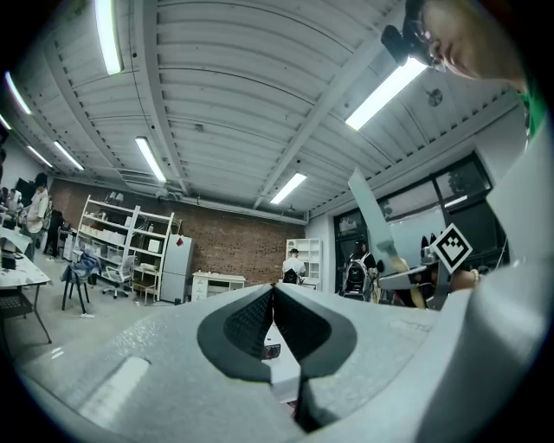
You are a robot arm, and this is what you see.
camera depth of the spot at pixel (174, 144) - 181.8 cm.
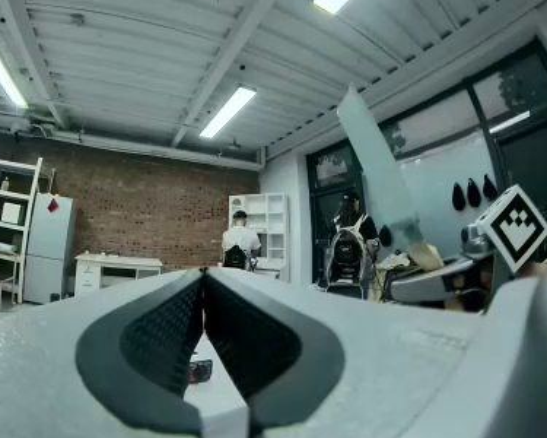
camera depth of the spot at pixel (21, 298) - 174.4 cm.
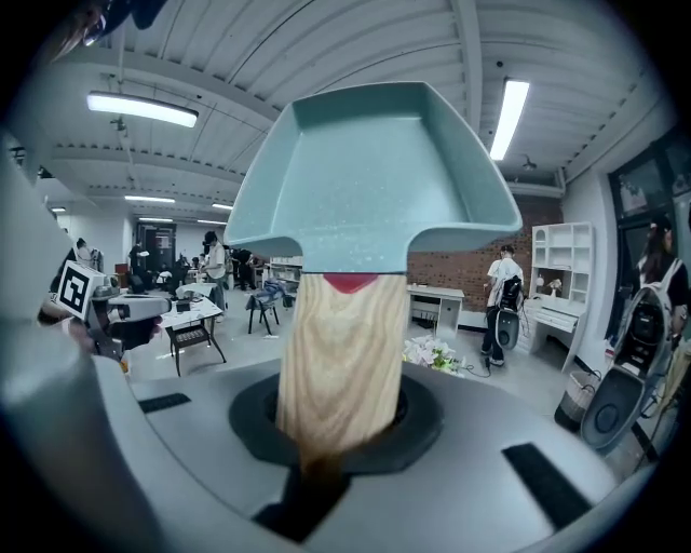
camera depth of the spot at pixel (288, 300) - 392.7 cm.
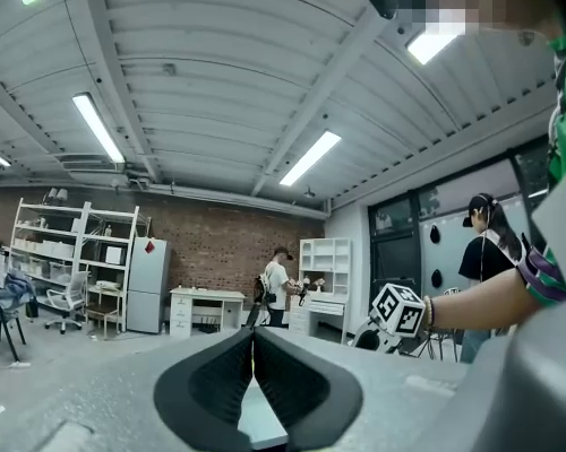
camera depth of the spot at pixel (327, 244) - 353.0 cm.
